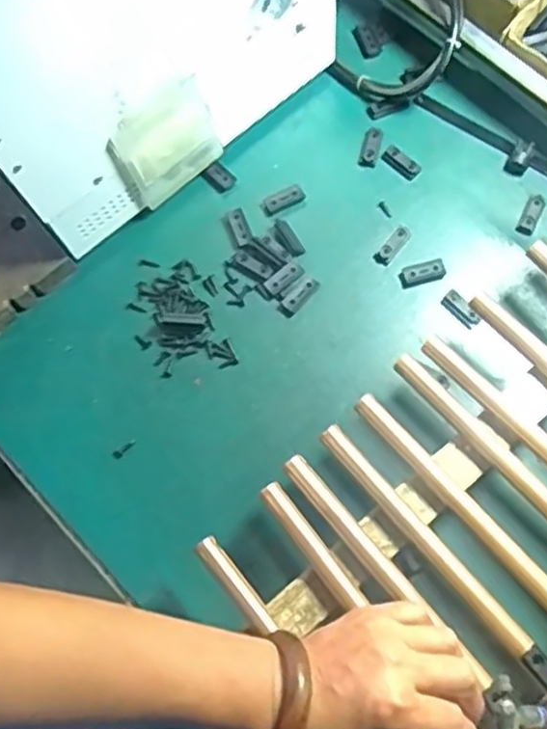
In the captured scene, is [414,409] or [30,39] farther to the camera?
[414,409]

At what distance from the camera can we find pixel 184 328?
603 mm

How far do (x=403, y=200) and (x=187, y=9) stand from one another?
24.4 cm

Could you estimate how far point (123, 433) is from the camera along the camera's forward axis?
58.8 cm

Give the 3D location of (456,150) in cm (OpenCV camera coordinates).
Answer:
(16.6, -19.3, 63.3)

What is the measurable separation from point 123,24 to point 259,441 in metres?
0.32

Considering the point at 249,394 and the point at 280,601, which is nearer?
the point at 280,601

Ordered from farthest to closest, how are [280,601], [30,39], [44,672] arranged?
[280,601], [30,39], [44,672]

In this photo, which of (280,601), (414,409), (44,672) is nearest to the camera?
(44,672)

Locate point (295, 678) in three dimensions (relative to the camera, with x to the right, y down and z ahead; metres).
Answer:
(0.013, 0.182, 0.412)

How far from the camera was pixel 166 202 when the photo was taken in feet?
2.08

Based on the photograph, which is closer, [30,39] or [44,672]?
[44,672]

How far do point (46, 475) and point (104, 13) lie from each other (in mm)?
347

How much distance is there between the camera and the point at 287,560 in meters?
0.55

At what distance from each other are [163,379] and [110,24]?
0.27 metres

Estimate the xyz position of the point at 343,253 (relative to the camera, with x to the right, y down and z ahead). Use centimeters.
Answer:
(6.1, -9.7, 61.3)

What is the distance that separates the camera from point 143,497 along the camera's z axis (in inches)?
22.57

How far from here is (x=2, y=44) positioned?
0.40 metres

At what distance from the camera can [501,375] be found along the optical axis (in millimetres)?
566

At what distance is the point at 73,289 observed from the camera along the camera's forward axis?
0.63 metres

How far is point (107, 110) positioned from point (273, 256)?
18.2 centimetres

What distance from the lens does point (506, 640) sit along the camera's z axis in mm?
456

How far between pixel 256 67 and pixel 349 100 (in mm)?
113
